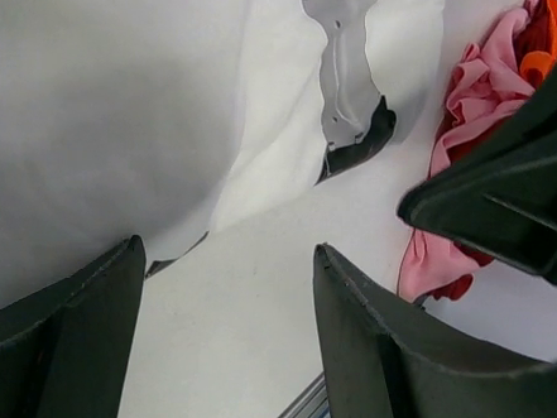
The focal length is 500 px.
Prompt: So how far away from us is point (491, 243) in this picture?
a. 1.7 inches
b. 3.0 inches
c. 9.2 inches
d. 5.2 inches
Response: c

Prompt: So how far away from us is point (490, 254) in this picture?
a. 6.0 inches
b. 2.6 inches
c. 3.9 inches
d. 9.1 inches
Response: d

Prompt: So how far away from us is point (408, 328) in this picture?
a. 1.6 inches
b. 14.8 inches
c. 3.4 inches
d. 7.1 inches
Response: c

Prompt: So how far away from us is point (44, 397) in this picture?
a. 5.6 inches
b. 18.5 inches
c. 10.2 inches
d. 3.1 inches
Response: d

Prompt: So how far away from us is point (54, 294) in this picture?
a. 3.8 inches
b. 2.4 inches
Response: a

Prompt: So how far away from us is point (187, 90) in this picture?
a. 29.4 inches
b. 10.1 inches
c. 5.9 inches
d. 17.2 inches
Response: c

